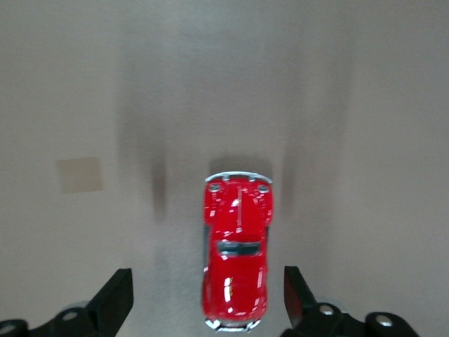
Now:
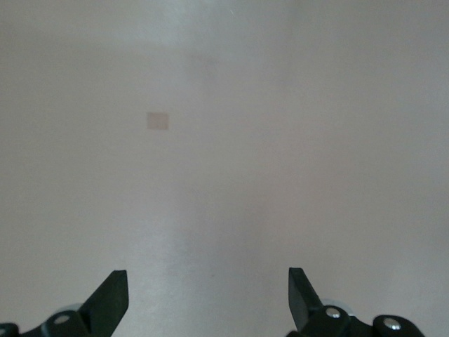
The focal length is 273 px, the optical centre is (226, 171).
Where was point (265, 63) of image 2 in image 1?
[286, 20]
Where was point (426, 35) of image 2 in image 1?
out of view
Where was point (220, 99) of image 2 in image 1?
[199, 112]
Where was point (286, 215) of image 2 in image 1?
hidden
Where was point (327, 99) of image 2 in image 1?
[432, 79]
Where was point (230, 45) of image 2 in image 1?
out of view
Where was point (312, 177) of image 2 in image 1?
[411, 245]
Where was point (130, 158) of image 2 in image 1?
[35, 255]
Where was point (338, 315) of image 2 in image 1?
on the gripper
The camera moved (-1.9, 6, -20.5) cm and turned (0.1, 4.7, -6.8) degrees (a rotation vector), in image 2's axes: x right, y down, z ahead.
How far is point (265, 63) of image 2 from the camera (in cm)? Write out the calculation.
Match in image 1: (286, 20)
Lens distortion: small
Without the rotation = (286, 20) rotated by (-0.1, -4.7, 6.8) degrees = (280, 30)
Parallax in y = 30 - 63 = -33 px
Pixels from centre = 30 - 171 = -141 px
Depth = (focal length * move down - pixels from centre * move ahead) / parallax = (273 * 6 - (-141) * (-20.5)) / (-33) = (1638 - 2890.5) / (-33) = -1252.5 / (-33) = 38.0 cm
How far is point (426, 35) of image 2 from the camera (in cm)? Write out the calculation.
Match in image 1: out of view, so can't triangulate
Depth by eye ≈ 39.0 cm
